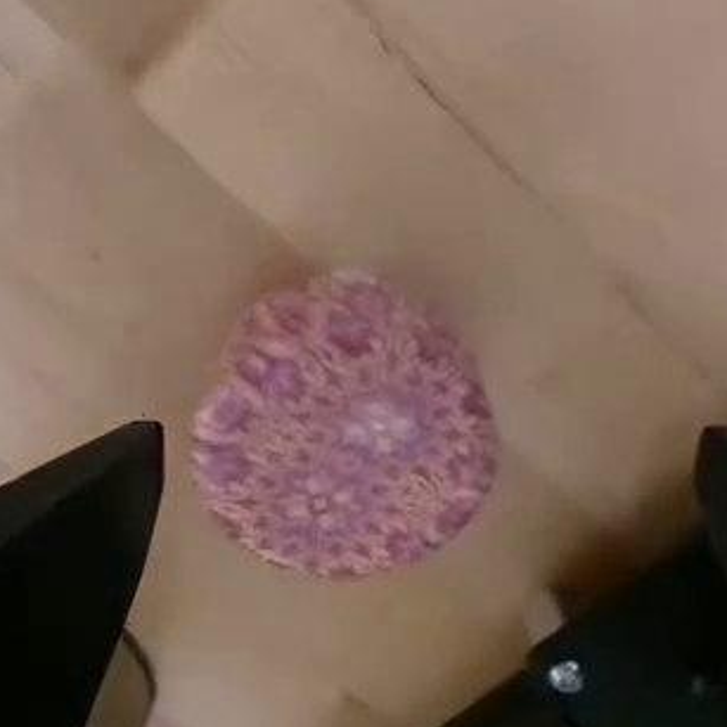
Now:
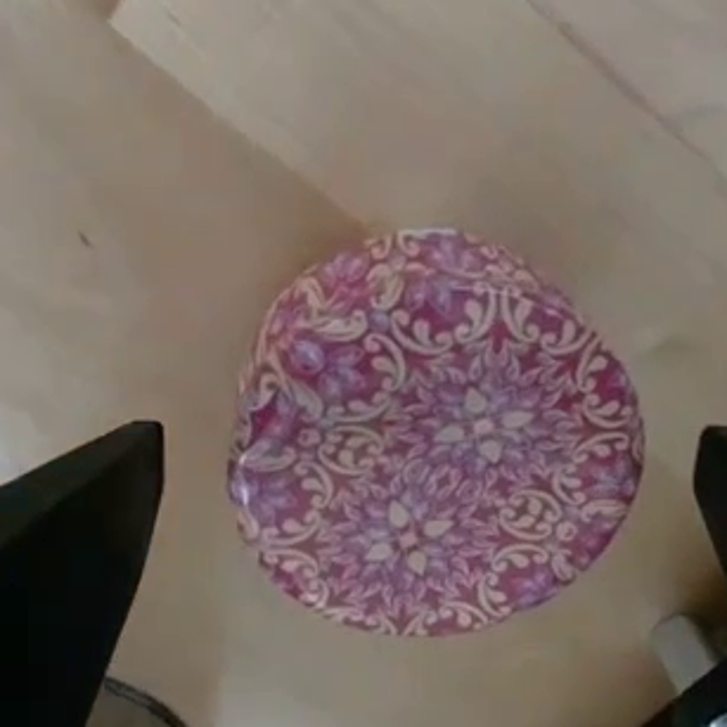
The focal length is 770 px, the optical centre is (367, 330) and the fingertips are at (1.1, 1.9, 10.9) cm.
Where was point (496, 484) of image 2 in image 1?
[387, 469]
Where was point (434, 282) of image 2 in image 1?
[350, 322]
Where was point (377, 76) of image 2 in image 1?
[331, 154]
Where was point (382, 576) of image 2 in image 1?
[300, 529]
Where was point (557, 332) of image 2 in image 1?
[434, 364]
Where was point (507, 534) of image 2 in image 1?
[395, 506]
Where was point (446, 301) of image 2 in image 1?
[357, 336]
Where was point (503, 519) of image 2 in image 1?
[392, 495]
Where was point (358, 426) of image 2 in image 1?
[289, 419]
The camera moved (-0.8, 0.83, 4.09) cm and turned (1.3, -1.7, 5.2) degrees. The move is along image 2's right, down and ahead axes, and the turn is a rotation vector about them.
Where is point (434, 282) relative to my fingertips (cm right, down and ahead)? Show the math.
In image 1: (350, 322)
Lens distortion: small
With the camera's turn undone = (350, 322) rotated by (-1.3, 1.7, -5.2) degrees = (373, 340)
Shift in x = 373 - 434 = -61 px
Pixels from centre = 373 - 367 = 6 px
Depth = (focal length * move right - pixels from centre * move ahead) / shift = (770 * (-0.8) - 6 * 4.09) / (-61) = (-616 - 24.54) / (-61) = -640.54 / (-61) = 10.5 cm
Right of the camera = (x - centre x) * depth / focal length = (434 - 367) * 10.5 / 770 = 0.9 cm
Down from the camera = (y - centre y) * depth / focal length = (282 - 330) * 10.5 / 770 = -0.7 cm
Offset = (right, down, depth) - fingertips = (0.9, -0.7, 10.5) - (1.1, 1.9, 10.9) = (-0.2, -2.6, -0.4) cm
If I closed now, would that point be between the fingertips? no
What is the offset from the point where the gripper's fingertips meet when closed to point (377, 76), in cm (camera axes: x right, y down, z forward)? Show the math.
In image 1: (331, 154)
Lens distortion: small
With the camera's turn undone = (331, 154) rotated by (-1.3, 1.7, -5.2) degrees = (339, 175)
Shift in y = 175 - 76 = 99 px
Pixels from centre = 175 - 330 = -155 px
Depth = (focal length * move down - pixels from centre * move ahead) / shift = (770 * 0.83 - (-155) * 4.09) / 99 = (639.1 - (-633.95)) / 99 = 1273.05 / 99 = 12.9 cm
Right of the camera = (x - centre x) * depth / focal length = (377 - 367) * 12.9 / 770 = 0.2 cm
Down from the camera = (y - centre y) * depth / focal length = (76 - 330) * 12.9 / 770 = -4.3 cm
Offset = (right, down, depth) - fingertips = (0.2, -4.3, 12.9) - (1.1, 1.9, 10.9) = (-0.9, -6.2, 2.0) cm
If I closed now, would that point be between the fingertips? no
